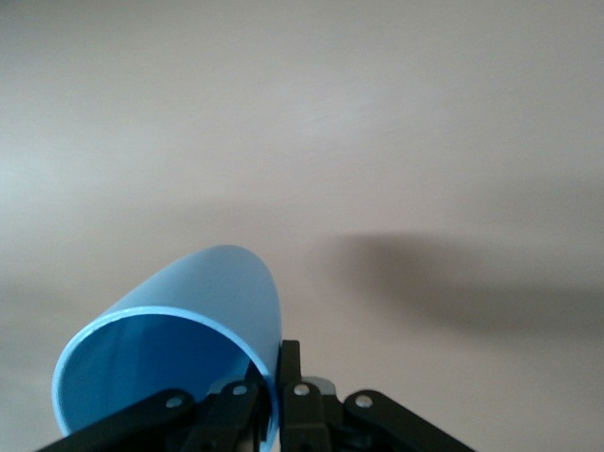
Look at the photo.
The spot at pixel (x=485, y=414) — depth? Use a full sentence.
The depth at the spot at pixel (x=485, y=414) is 29.7 centimeters.
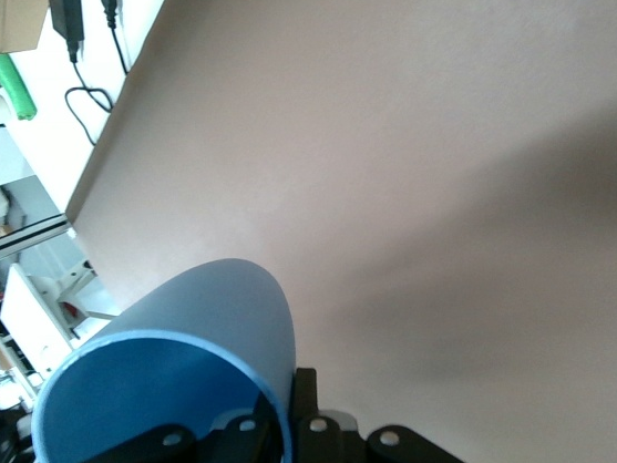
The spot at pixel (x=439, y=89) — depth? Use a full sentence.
The depth at the spot at pixel (x=439, y=89) is 36.7 centimeters.
